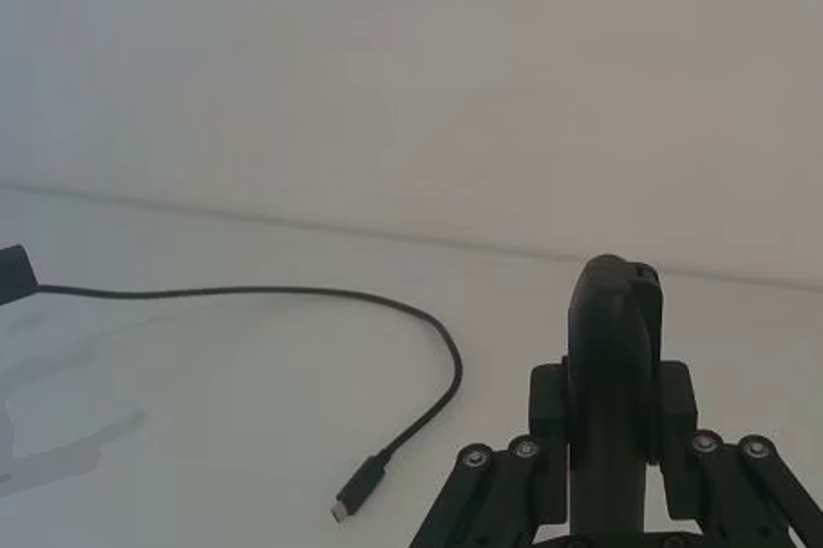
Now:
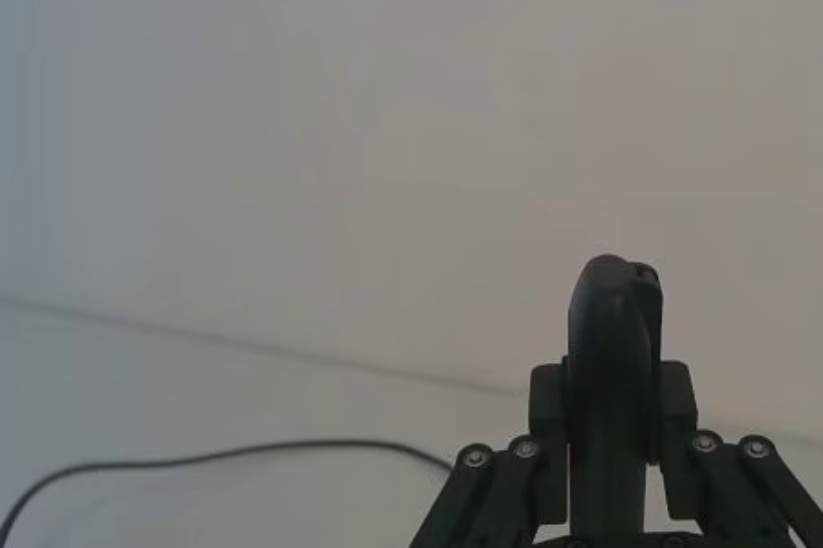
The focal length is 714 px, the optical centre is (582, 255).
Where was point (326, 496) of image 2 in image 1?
[297, 339]
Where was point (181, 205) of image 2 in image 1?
[118, 53]
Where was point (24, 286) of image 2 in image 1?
out of view
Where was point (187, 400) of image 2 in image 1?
[142, 257]
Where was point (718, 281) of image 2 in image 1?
[707, 111]
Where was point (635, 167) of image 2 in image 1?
out of view
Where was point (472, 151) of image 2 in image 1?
out of view
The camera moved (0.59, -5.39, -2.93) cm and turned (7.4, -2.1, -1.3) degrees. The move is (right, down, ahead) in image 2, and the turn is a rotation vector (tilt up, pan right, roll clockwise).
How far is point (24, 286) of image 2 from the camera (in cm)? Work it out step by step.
In image 1: out of view, so can't triangulate
Estimated depth ≈ 74.6 cm
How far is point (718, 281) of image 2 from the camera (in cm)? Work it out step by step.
In image 1: (707, 111)
Lens distortion: small
Without the rotation = (707, 111) rotated by (-7.4, 2.1, 1.3) degrees = (734, 207)
Parallax in y = 207 - 281 = -74 px
Pixels from centre = 207 - 255 = -48 px
Depth = (focal length · move down - pixels from centre · move ahead) / parallax = (714 · (-5.39) - (-48) · (-2.93)) / (-74) = (-3848.46 - 140.64) / (-74) = -3989.1 / (-74) = 53.9 cm
